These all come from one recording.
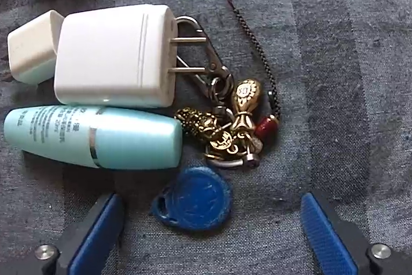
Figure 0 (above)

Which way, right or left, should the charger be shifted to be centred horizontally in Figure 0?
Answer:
right
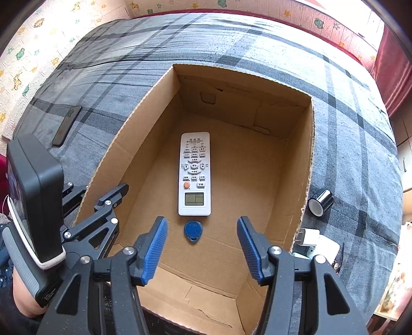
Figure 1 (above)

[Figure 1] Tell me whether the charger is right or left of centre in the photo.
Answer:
right
